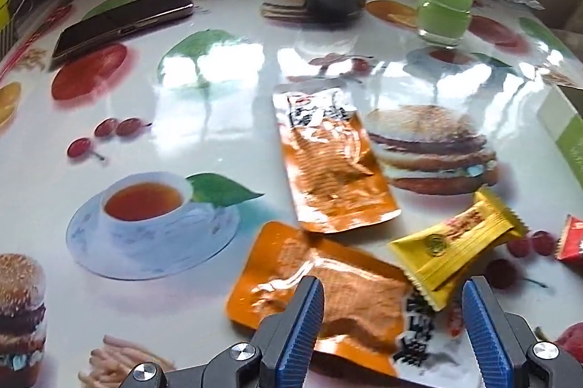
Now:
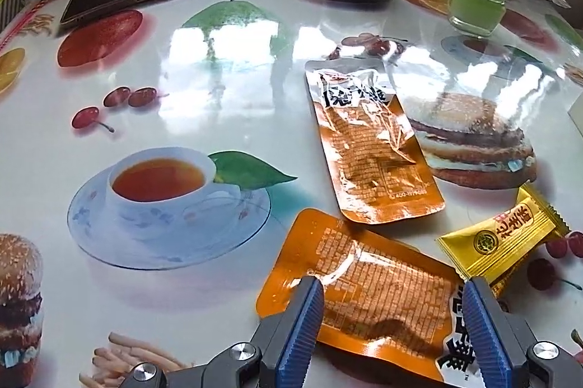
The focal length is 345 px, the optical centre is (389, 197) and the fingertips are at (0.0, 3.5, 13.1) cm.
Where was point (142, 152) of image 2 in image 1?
[129, 177]
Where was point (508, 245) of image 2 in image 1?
[457, 247]
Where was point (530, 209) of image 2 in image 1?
[483, 211]
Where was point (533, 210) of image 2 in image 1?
[486, 212]
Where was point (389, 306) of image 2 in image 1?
[343, 306]
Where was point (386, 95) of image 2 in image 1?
[348, 112]
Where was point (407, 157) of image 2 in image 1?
[365, 170]
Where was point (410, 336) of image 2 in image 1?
[364, 334]
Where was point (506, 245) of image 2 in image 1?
[456, 247]
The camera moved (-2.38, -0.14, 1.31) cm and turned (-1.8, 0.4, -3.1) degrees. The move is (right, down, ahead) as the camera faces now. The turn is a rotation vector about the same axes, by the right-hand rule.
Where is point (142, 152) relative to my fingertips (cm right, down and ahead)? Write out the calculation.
Match in image 1: (129, 177)
Lens distortion: too large to triangulate
Estimated depth: about 14.6 cm
Right of the camera: about -13.0 cm
Down from the camera: about -2.4 cm
Offset = (right, down, depth) - fingertips = (-13.0, -2.4, 14.6) - (0.0, 3.5, 13.1) = (-13.0, -5.9, 1.5) cm
Would closing now pinch that exact spot? no
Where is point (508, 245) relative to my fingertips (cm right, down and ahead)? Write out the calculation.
Match in image 1: (457, 247)
Lens distortion: small
Without the rotation = (457, 247) rotated by (1.8, -0.4, 3.1) degrees = (452, 239)
Shift in x = 452 - 508 = -56 px
Pixels from centre = 452 - 389 = 63 px
Depth = (focal length * move right - pixels from centre * move ahead) / shift = (345 * (-2.38) - 63 * 1.31) / (-56) = (-821.1 - 82.53) / (-56) = -903.63 / (-56) = 16.1 cm
Right of the camera: about 5.8 cm
Down from the camera: about 2.4 cm
Offset = (right, down, depth) - fingertips = (5.8, 2.4, 16.1) - (0.0, 3.5, 13.1) = (5.8, -1.1, 3.0) cm
Would closing now pinch that exact spot? no
